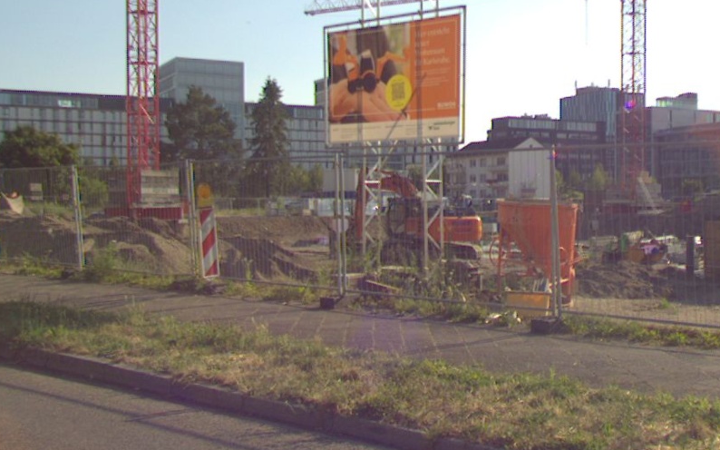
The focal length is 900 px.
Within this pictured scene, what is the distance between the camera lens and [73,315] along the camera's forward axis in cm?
1153

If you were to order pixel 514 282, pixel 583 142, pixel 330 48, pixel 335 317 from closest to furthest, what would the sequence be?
pixel 583 142, pixel 335 317, pixel 514 282, pixel 330 48

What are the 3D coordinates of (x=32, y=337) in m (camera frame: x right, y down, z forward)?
(-3.43, 1.15, 10.06)

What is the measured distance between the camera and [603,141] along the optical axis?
916 centimetres

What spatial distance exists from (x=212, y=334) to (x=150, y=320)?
175 cm

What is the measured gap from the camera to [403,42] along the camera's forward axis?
14.9 metres

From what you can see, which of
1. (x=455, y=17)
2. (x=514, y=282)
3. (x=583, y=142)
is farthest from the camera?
(x=455, y=17)

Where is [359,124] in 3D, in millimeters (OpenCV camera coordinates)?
(26, -1674, 15588)

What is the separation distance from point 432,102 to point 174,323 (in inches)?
231

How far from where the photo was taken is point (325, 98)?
52.6 ft

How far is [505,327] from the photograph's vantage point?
10008 millimetres

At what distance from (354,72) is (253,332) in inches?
293

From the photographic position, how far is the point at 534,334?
9435 millimetres

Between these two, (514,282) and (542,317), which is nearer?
(542,317)

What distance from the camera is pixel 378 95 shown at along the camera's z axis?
1526 centimetres

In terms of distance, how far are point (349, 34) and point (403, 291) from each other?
5.74 meters

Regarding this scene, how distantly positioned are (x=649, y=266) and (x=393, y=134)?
3252cm

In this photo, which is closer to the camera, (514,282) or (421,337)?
(421,337)

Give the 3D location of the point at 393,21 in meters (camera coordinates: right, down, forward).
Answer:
(0.58, -3.29, 15.00)

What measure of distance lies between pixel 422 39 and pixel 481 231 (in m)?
29.4

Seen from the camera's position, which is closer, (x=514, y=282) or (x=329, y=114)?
(x=514, y=282)

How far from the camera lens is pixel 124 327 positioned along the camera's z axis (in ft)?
34.7

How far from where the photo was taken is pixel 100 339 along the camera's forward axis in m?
9.76
